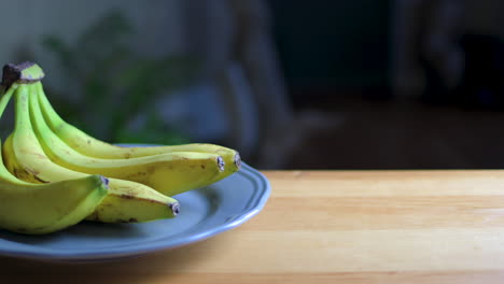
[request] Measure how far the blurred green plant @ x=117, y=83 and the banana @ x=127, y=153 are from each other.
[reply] 3.1 feet
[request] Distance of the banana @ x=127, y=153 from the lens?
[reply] 2.5 feet
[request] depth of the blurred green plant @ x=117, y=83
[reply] 5.5 feet
